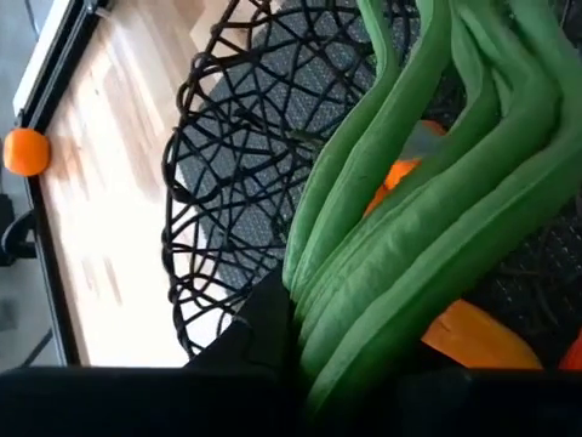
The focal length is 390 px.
viewer distance to the spot at pixel (485, 294) (m): 0.22
shallower of the spot at pixel (427, 247) and the spot at pixel (456, 108): spot at pixel (427, 247)
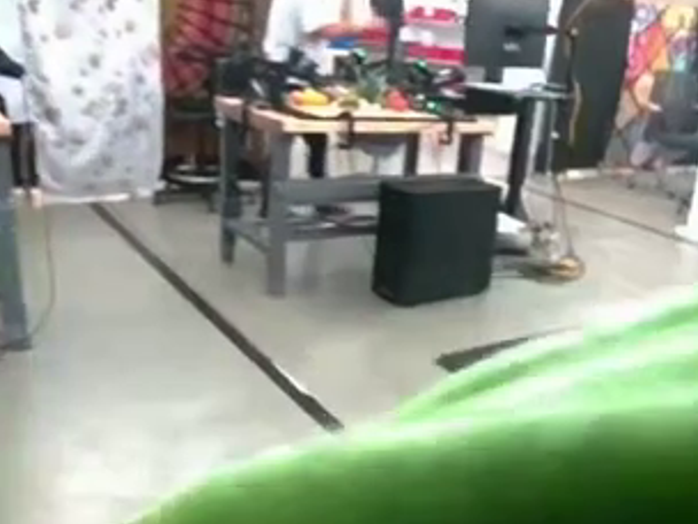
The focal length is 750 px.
viewer distance to the spot at pixel (377, 185) (m): 3.86
shallower of the spot at pixel (26, 394) and the spot at pixel (265, 283): spot at pixel (26, 394)
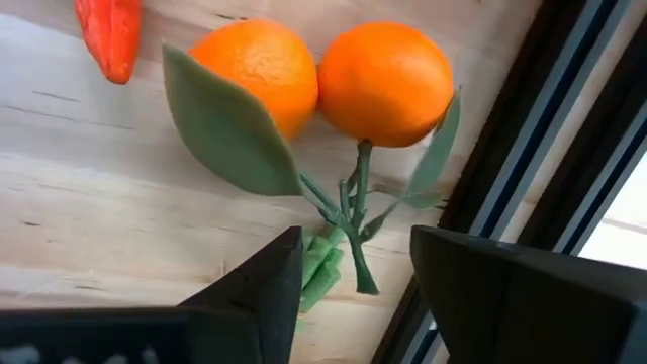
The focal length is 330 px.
viewer distance to the spot at pixel (512, 48) (m): 0.13
